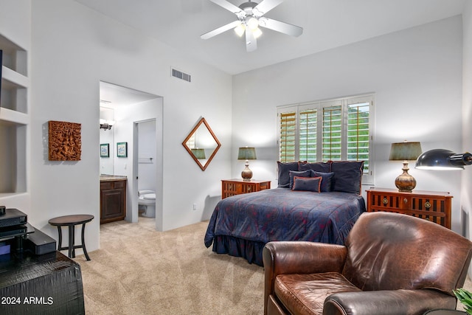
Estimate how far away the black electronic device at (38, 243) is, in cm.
157.4
